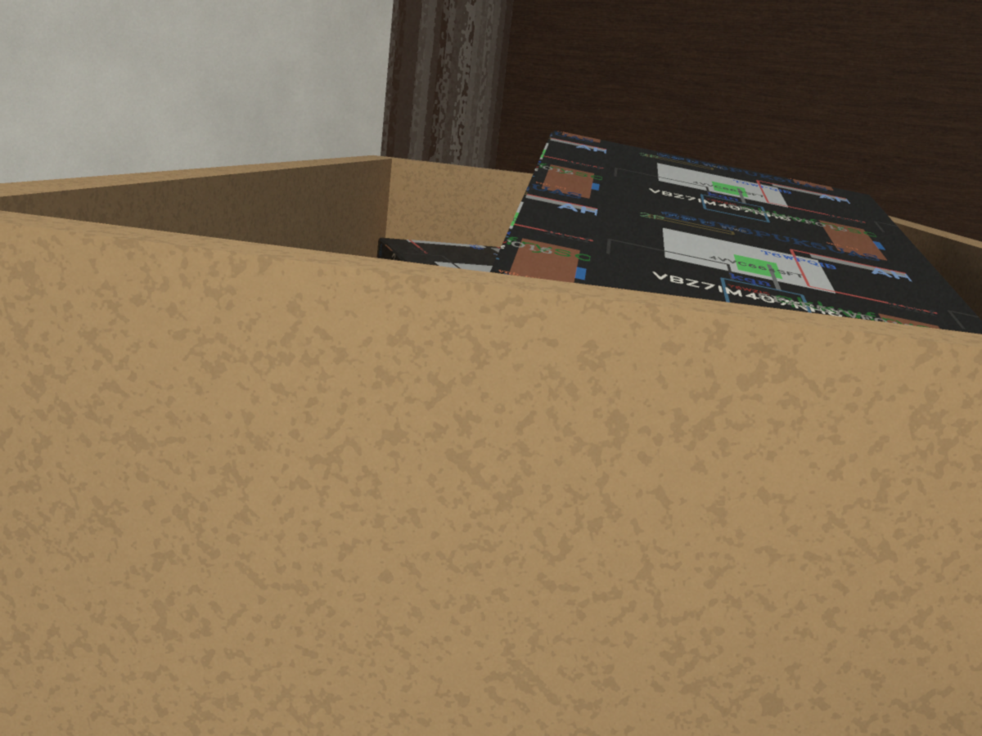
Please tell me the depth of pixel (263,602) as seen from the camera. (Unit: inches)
roughly 6.3 inches
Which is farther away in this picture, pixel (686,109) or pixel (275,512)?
pixel (686,109)
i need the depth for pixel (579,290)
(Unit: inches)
roughly 5.8 inches
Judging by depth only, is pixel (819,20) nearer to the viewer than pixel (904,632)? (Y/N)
N
